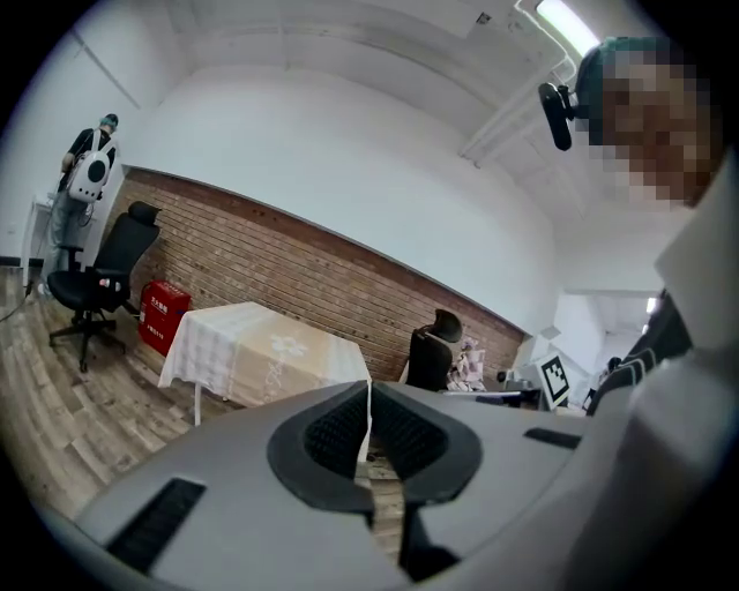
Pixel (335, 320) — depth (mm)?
About 1334mm.

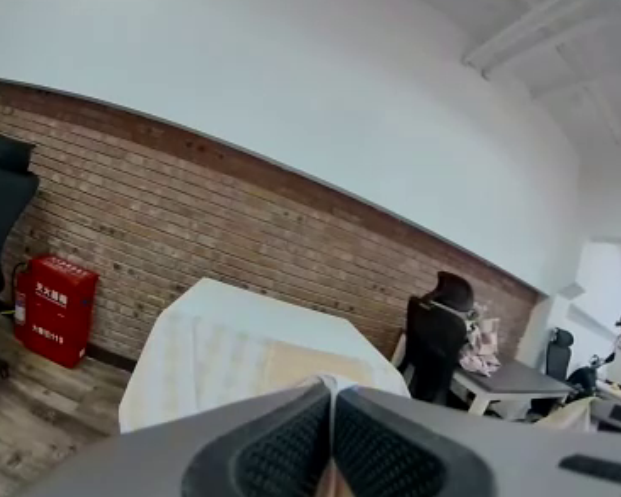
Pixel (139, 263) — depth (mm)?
About 1287mm.

